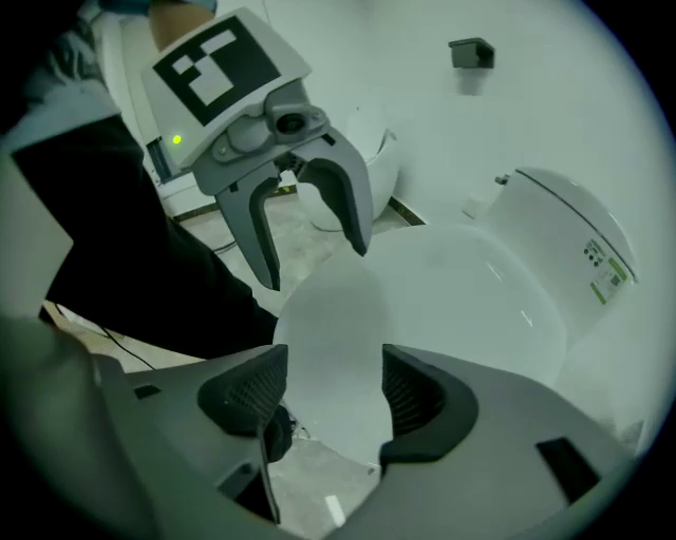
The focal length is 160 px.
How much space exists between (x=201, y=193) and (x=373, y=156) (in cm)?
154.7

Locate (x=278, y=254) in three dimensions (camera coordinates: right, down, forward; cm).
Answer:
(-34.3, -7.7, 89.5)

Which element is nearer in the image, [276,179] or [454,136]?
[276,179]

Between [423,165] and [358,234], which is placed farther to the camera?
[423,165]

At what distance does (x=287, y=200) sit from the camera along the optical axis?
1.36 meters

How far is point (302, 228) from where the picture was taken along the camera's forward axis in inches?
42.11

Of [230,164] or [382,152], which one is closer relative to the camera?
[230,164]

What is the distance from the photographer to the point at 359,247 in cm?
14.7

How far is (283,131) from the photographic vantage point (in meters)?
0.10

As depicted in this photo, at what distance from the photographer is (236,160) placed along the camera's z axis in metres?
0.10

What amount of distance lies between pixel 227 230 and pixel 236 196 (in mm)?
1252

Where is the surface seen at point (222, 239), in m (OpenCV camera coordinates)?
(-0.826, -0.202, 0.998)

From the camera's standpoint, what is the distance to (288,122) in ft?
0.31

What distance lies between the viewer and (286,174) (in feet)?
4.42

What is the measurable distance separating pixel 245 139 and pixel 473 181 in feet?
2.95

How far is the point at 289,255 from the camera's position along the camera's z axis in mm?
886

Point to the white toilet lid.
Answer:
(334, 333)

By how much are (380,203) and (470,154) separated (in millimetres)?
572
